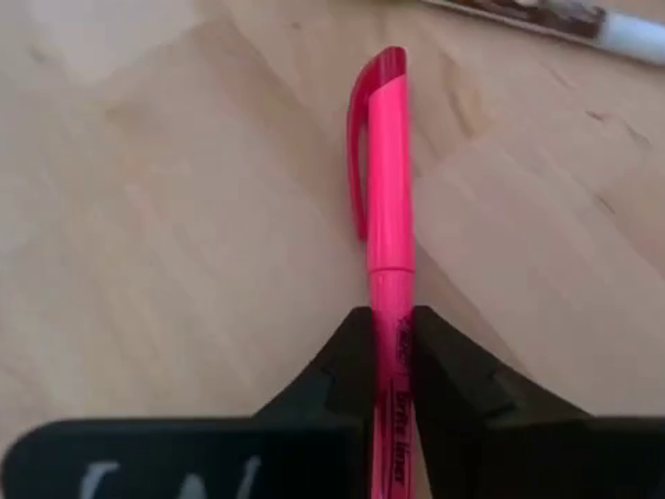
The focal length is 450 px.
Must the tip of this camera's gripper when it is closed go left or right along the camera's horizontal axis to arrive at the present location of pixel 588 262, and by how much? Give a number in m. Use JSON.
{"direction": "right", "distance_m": 0.040}

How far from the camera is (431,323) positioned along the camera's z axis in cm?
8.8

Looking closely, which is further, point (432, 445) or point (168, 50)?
point (168, 50)

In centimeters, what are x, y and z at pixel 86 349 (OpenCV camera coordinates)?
(-4.8, 2.0, 8.9)

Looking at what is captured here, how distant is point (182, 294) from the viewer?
3.61 inches

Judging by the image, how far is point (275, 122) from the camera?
0.330 feet

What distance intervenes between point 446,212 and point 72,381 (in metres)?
0.082

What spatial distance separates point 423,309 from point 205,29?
8.1 centimetres

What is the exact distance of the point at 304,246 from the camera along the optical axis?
0.308ft

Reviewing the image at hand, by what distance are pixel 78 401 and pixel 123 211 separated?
3.8 centimetres

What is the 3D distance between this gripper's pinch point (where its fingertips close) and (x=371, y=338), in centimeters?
2.6

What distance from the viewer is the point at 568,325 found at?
90 mm

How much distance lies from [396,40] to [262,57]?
0.032 meters

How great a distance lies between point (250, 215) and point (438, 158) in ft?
0.141

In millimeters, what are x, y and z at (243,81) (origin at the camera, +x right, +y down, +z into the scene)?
(-20, -38, 103)

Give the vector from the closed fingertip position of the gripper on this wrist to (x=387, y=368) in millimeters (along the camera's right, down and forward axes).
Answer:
(-5, 3, -24)

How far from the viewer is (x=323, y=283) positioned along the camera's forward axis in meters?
0.092

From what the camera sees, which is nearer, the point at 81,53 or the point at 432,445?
the point at 432,445

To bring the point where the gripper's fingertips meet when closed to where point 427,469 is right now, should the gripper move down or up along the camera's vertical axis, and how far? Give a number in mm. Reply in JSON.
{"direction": "down", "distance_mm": 22}

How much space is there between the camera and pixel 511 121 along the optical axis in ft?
0.330

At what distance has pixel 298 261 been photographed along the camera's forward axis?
93 mm

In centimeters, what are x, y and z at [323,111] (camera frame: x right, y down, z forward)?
(-0.2, -3.1, 10.1)

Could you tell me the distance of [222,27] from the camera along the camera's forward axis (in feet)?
0.349
